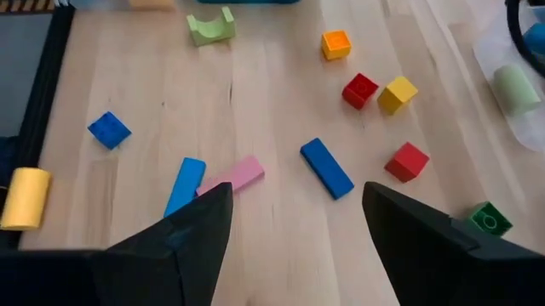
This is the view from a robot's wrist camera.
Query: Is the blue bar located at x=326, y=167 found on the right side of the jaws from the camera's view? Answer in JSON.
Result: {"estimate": true}
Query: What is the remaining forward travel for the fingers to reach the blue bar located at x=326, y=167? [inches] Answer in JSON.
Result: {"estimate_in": 7.6}
